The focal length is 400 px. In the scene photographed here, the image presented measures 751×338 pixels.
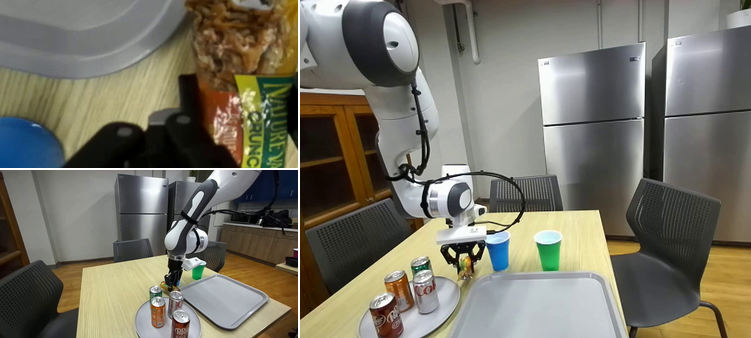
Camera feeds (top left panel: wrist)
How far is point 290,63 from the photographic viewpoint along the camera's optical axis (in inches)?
5.81

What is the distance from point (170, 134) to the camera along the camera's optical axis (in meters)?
0.117

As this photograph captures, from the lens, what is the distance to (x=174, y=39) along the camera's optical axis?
0.653 feet

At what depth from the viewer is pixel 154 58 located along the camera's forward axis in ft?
0.668

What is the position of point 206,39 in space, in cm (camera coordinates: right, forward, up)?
(2.2, 14.6, 1.7)

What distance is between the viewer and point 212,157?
9.9 centimetres

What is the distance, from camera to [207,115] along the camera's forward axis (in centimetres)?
14.8

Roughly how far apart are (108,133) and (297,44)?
0.079 metres

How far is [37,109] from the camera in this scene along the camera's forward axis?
213 mm

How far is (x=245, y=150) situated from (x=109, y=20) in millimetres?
89

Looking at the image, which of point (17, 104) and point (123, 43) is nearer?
point (123, 43)

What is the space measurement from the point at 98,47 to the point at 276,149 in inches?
3.59

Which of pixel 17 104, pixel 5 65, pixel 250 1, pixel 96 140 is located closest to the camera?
pixel 96 140

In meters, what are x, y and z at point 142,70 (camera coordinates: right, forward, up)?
(-0.003, 0.206, 0.007)

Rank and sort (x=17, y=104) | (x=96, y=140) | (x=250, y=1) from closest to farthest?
(x=96, y=140) → (x=250, y=1) → (x=17, y=104)

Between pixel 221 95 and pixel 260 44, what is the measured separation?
2.4cm

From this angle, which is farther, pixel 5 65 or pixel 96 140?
pixel 5 65

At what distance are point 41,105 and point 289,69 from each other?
128mm

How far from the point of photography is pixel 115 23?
191 mm

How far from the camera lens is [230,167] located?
0.095 meters

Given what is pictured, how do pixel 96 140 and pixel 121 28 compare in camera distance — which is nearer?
pixel 96 140

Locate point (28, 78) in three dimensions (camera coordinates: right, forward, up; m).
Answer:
(-0.061, 0.206, 0.003)
